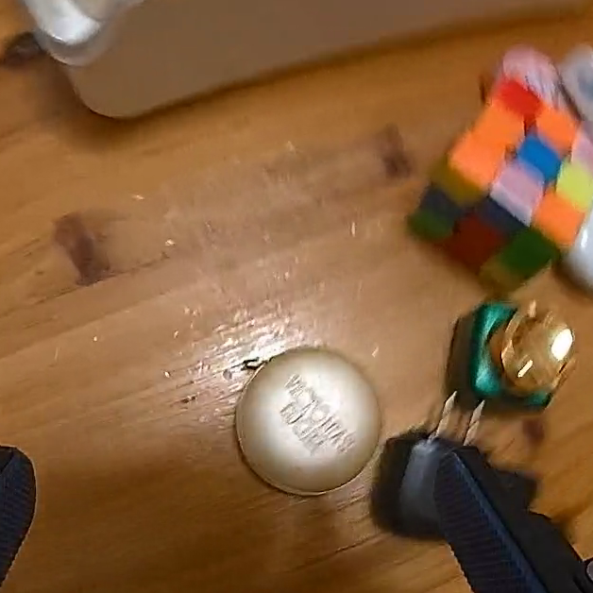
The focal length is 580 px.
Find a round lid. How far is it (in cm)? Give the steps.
Position in the image: (309, 411)
Endpoints: (259, 474), (357, 367)
Size in the image = √((357 − 259)² + (474 − 367)²) = 145 px
Physical size ≈ 4.8 cm
Distance = focal length × physical size ÷ size in the image = 580 × 4.8 ÷ 145 = 19.2 cm
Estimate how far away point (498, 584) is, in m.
0.08
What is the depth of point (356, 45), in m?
0.23
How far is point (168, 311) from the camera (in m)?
0.21
